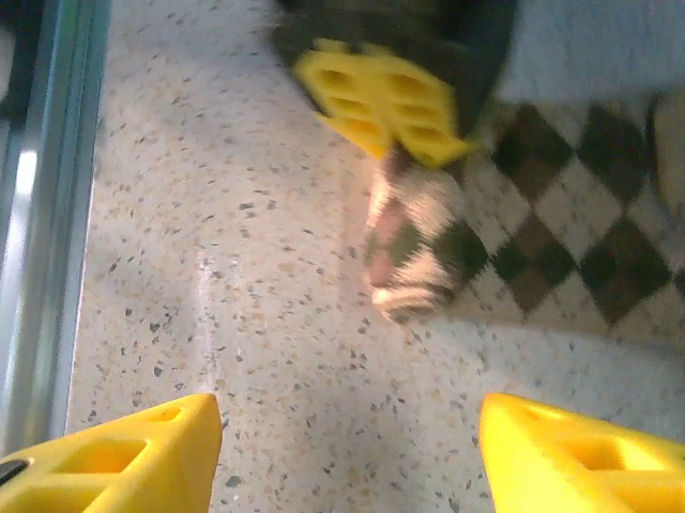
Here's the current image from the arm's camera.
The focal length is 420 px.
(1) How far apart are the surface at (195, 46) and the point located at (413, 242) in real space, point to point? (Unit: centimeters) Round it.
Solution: 15
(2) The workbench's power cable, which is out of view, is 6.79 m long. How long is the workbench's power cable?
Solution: 6.79 m
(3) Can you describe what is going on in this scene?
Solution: A second gripper with yellow fingers is holding the end of a diamond-patterned cloth on a pale, speckled surface. The fingers of the camera's own gripper show at the bottom corners, and a metal rail runs along the left side. The upper part of the picture is blurry.
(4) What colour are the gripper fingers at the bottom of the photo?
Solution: Bright yellow
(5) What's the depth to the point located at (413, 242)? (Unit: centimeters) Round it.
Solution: 13
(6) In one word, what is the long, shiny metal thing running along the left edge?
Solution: Rail
